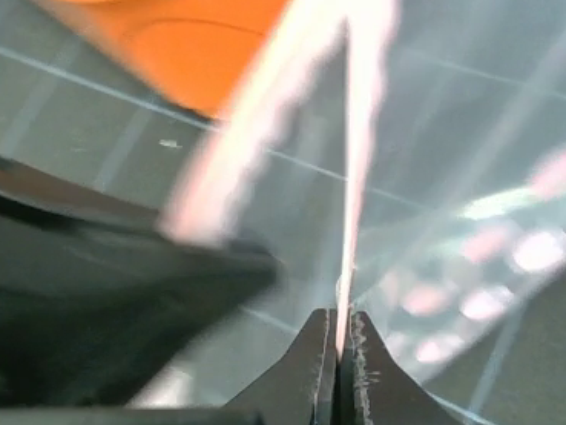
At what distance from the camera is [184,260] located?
144 millimetres

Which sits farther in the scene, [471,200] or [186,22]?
[471,200]

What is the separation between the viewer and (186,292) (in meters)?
0.14

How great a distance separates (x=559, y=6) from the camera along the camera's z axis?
0.41m

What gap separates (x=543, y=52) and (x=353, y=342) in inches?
14.12

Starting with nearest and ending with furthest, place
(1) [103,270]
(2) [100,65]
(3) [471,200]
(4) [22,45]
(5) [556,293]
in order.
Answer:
(1) [103,270] < (5) [556,293] < (3) [471,200] < (2) [100,65] < (4) [22,45]

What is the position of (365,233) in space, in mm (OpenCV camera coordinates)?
(55, 14, 396)

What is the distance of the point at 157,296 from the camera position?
13.6cm

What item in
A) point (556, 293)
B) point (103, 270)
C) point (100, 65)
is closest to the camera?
point (103, 270)

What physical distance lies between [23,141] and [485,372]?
405 mm

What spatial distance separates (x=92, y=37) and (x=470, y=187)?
0.31 metres

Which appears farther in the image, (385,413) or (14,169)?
(14,169)

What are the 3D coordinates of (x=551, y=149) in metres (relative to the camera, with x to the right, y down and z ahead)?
(0.174, -0.041, 0.376)

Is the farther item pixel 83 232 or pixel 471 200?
pixel 471 200

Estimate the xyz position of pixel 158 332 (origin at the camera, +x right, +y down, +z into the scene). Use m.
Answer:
(-0.029, 0.029, 0.145)

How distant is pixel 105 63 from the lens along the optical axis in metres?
0.53

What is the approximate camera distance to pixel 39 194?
0.414 feet

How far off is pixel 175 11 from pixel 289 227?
15.4cm

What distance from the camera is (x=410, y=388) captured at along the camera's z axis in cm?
9.2

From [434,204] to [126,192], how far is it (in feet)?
0.76

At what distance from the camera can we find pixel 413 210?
1.271 feet

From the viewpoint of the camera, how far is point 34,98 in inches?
21.08

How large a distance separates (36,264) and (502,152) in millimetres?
337
